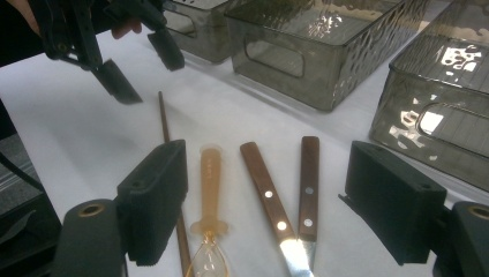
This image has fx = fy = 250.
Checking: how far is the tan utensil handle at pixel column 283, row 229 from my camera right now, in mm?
~176 mm

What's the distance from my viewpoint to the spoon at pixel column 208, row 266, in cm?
~17 cm

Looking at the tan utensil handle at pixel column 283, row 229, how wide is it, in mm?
~15 mm

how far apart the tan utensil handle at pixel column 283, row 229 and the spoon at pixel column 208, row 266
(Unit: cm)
~6 cm

